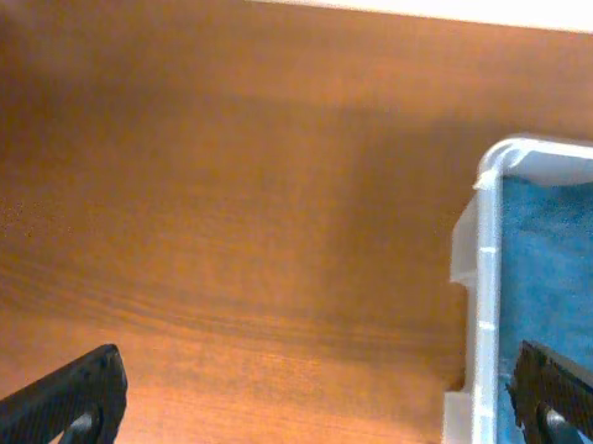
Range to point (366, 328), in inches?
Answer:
Somewhere near 15.0 inches.
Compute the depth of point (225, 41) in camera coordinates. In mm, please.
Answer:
I'd estimate 494 millimeters.
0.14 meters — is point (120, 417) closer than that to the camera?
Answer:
yes
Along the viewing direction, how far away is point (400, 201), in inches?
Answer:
Depth: 16.4 inches.
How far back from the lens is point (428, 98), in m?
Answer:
Approximately 0.450 meters.
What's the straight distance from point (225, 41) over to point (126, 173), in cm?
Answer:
My estimate is 19.9 centimeters.
